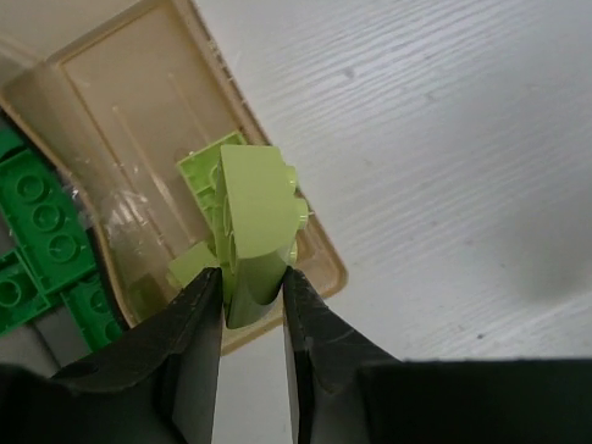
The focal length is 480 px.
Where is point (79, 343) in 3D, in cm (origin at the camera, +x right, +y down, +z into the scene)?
(-11.0, 6.2, 23.6)

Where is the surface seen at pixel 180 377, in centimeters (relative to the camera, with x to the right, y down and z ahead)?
(-2.1, 2.8, 8.3)

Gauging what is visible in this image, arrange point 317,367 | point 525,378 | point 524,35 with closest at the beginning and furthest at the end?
point 525,378
point 317,367
point 524,35

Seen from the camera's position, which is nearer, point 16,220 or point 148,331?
point 148,331

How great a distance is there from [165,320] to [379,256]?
159mm

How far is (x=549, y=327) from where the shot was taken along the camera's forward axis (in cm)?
24.7

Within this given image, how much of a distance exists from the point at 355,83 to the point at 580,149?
0.115 meters

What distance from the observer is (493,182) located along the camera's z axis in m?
0.240

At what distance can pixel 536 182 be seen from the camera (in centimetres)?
24.1

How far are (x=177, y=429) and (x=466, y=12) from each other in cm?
22.9

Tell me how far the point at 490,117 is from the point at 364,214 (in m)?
0.077

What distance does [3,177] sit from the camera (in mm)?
213

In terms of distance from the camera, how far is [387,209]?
0.786 ft

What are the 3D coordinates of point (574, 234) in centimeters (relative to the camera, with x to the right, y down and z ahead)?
(13.8, 0.6, 24.4)

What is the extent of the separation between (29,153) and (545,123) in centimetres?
24.6

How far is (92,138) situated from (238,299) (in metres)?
0.134

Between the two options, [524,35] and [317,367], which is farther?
[524,35]

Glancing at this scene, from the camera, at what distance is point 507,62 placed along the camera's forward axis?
9.30 inches

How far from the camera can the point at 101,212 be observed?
0.664 ft

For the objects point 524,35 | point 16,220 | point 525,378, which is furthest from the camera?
point 524,35

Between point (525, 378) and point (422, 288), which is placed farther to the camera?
point (422, 288)

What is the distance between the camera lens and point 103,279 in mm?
183

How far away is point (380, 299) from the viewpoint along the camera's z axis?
0.796ft
